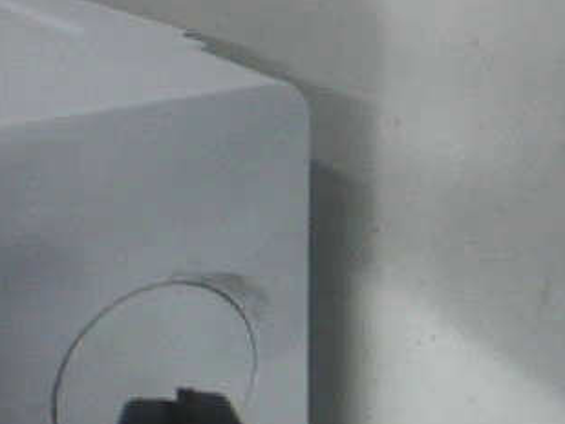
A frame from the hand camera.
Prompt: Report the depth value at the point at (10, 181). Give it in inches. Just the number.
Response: 4.8

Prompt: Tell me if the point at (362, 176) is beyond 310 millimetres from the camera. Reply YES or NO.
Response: NO

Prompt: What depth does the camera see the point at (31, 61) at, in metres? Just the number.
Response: 0.159

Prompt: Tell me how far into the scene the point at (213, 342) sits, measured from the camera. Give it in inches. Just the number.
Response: 5.8

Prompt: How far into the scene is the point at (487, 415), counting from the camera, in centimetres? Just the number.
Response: 14.9

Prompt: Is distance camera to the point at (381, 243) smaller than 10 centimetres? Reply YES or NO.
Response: NO

